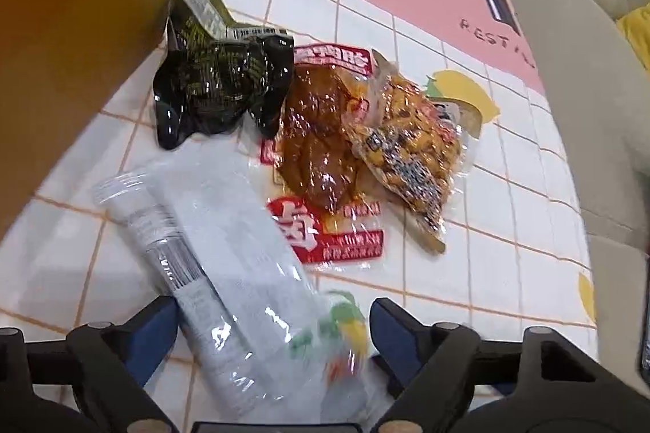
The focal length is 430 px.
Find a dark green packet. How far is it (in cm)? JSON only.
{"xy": [224, 69], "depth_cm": 17.9}
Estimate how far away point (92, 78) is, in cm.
15.2
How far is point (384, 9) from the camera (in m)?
0.299
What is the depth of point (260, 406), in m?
0.150
